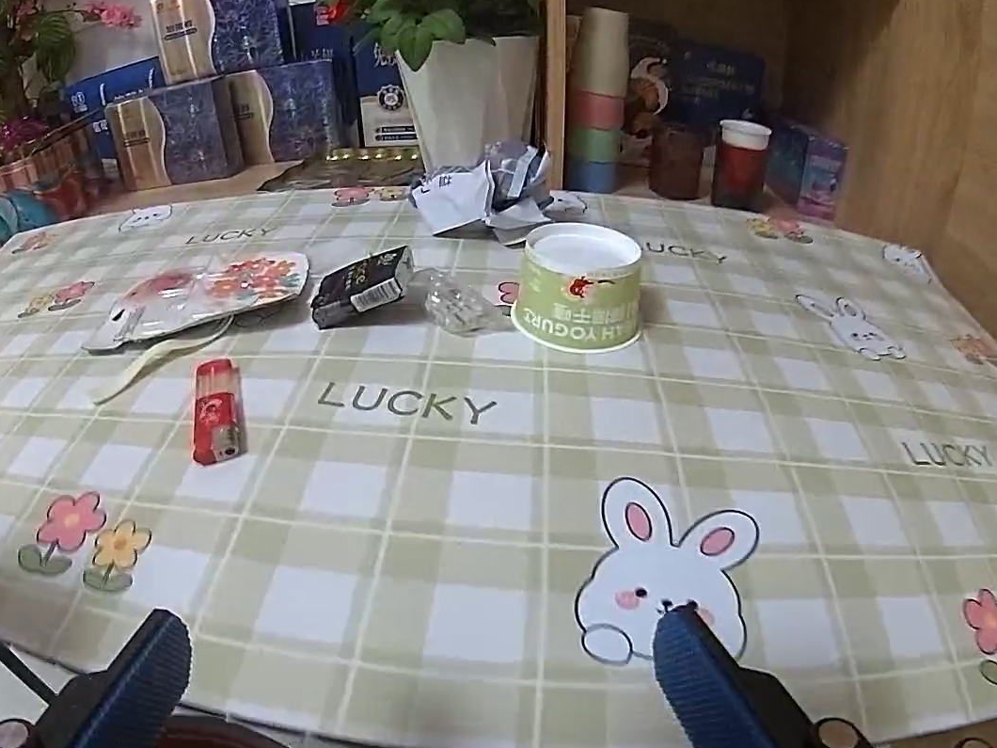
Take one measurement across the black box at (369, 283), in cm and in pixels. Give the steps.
Physical size: about 7.1 cm
Edges: (309, 309), (413, 265)
Size in the image = sqrt((413 - 309)^2 + (309 - 265)^2) = 113 px
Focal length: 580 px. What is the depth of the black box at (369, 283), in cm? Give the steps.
Distance from the camera = focal length * physical size / size in the image = 580 * 7.1 / 113 = 36.4 cm
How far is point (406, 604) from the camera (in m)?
0.214
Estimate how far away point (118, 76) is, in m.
0.772
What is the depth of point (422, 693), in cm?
18.7
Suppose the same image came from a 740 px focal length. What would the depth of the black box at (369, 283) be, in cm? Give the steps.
Distance from the camera = focal length * physical size / size in the image = 740 * 7.1 / 113 = 46.5 cm
